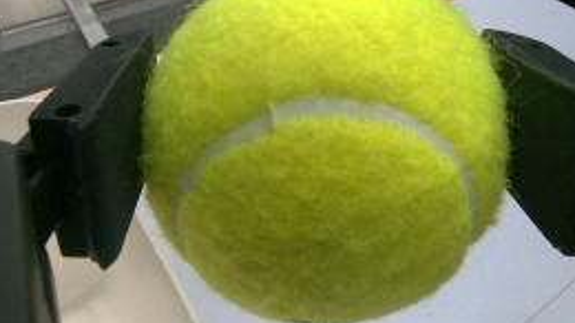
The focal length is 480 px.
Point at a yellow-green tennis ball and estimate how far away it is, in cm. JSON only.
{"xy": [326, 122], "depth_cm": 7.2}
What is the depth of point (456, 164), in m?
0.08
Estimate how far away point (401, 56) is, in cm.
7.6
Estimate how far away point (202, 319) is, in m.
0.29
